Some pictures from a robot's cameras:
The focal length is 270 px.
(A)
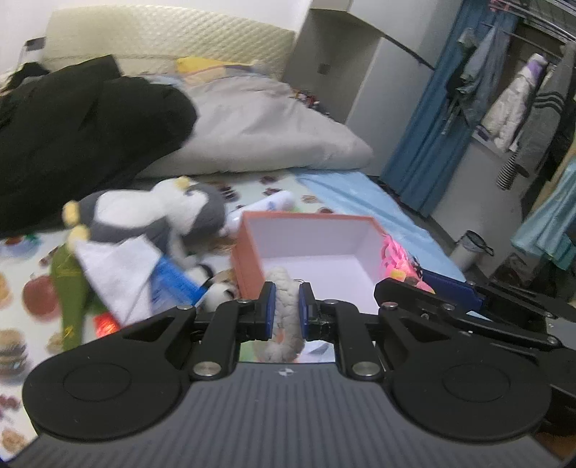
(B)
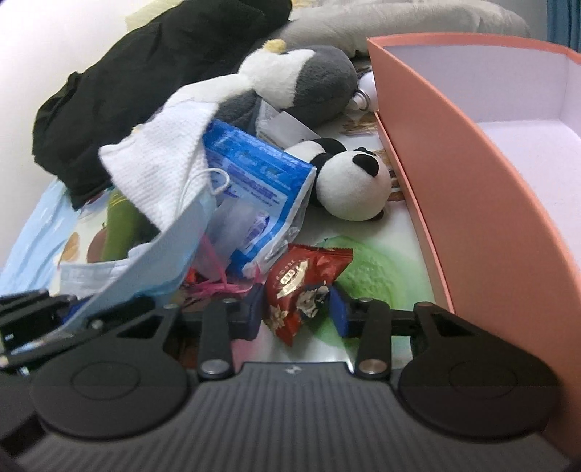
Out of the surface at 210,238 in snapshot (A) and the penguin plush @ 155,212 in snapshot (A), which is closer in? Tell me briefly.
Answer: Should be the penguin plush @ 155,212 in snapshot (A).
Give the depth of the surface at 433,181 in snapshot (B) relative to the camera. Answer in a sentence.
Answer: It's 5.3 inches away.
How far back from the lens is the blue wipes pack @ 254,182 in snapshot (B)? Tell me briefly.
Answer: Roughly 7.9 inches.
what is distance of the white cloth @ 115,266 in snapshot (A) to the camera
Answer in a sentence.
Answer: The white cloth @ 115,266 in snapshot (A) sits about 12.2 inches away.
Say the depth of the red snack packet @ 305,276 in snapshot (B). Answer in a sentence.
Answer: That's 5.3 inches.
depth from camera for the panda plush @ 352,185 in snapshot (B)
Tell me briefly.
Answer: 7.1 inches from the camera.
